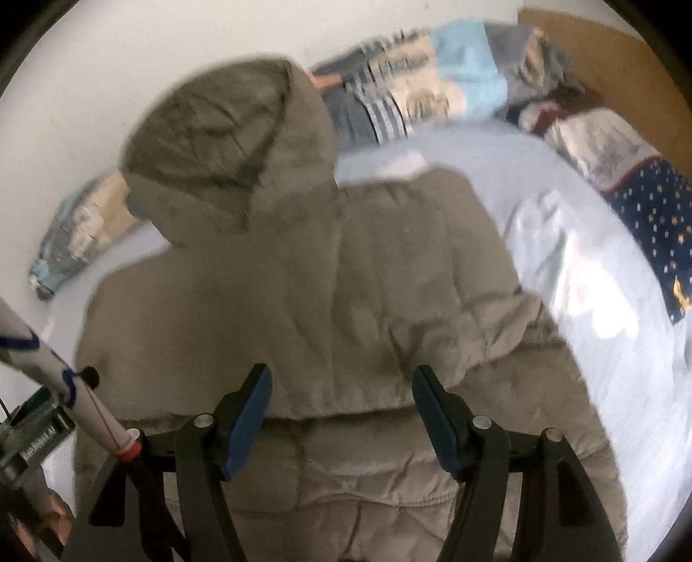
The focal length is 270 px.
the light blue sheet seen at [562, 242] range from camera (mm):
220
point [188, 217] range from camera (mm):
312
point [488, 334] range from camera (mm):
157
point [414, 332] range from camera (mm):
139
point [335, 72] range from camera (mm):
411
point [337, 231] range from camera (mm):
184
